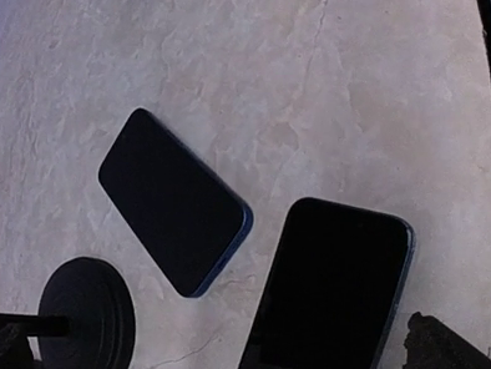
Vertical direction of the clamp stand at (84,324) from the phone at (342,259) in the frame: down
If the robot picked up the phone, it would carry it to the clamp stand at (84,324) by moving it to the left in the frame.
